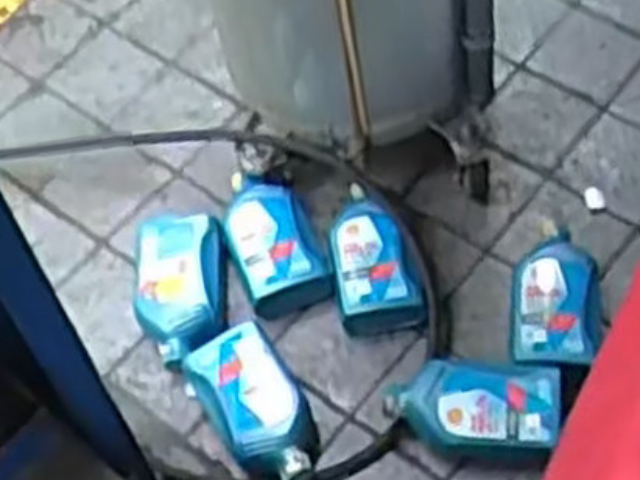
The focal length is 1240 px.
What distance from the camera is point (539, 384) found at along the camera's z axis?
1422mm

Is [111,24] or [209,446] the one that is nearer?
[209,446]

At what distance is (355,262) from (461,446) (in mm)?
260

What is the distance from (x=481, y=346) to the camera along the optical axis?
60.30 inches

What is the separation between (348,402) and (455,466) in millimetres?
155

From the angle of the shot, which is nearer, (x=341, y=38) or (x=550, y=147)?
(x=341, y=38)

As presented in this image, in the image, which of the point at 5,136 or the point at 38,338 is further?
the point at 5,136

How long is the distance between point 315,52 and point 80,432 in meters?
0.501

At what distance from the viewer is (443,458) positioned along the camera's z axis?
1469 millimetres

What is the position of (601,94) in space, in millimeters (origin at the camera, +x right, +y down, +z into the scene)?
(366, -189, 1585)

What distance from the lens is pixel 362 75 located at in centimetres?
138.9

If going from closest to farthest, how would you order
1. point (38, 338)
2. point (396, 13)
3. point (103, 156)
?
point (38, 338) < point (396, 13) < point (103, 156)

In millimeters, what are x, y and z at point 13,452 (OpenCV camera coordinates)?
(-294, 204, 1210)

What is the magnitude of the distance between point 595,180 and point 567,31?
21.2 cm

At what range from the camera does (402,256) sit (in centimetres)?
152.0

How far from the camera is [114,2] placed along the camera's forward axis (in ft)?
5.775

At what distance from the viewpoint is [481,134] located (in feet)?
5.116

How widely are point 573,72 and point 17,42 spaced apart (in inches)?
30.56

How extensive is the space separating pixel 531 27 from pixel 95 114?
60.4 cm

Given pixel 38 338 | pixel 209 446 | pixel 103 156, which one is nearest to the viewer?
pixel 38 338

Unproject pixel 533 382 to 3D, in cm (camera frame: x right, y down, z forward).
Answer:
(24.7, 16.5, 142.5)

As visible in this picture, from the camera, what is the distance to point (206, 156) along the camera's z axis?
1663mm

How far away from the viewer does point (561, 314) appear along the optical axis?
4.765 feet
